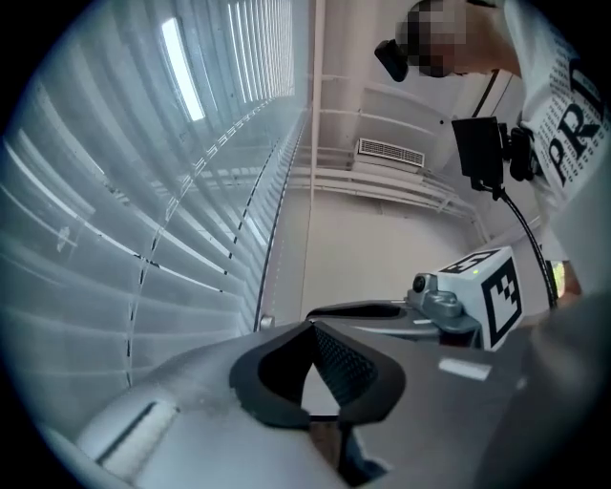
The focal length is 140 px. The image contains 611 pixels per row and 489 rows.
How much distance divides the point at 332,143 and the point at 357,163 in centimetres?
38.6

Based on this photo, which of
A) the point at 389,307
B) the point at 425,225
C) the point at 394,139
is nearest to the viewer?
the point at 389,307

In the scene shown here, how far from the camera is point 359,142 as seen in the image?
127.9cm

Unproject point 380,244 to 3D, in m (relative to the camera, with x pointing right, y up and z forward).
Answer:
(0.951, -0.006, 1.720)

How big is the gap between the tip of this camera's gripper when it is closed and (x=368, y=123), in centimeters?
187.0

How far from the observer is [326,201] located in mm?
1924

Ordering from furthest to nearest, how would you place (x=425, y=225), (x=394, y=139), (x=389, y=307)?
(x=425, y=225), (x=394, y=139), (x=389, y=307)

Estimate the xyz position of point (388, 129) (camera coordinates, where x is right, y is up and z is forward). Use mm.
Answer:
(925, 1287, 1242)

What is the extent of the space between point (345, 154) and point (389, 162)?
1.813 feet

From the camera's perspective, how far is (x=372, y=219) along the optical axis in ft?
6.113

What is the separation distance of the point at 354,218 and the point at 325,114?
50.24 inches

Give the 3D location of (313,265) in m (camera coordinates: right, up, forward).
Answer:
(0.085, -0.247, 1.568)

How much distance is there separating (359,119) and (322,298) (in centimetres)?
193.4

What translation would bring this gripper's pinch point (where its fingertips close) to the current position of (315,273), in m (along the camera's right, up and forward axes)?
(0.097, -0.274, 1.430)

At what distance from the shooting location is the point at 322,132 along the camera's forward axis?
1361 mm

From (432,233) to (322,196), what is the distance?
1824 mm

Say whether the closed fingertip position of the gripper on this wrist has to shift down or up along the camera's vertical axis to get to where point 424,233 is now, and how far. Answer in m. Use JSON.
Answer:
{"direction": "up", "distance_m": 0.205}

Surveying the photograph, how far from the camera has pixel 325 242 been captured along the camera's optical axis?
1687 millimetres

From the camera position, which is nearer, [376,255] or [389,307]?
[389,307]

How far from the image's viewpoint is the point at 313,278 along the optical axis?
1.519 m

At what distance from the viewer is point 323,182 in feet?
4.971

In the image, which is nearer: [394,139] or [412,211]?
[394,139]

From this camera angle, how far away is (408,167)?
1.479 m

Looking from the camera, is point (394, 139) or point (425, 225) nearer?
point (394, 139)

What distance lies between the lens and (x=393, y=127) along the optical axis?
1210 mm

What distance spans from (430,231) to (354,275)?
150.8 centimetres
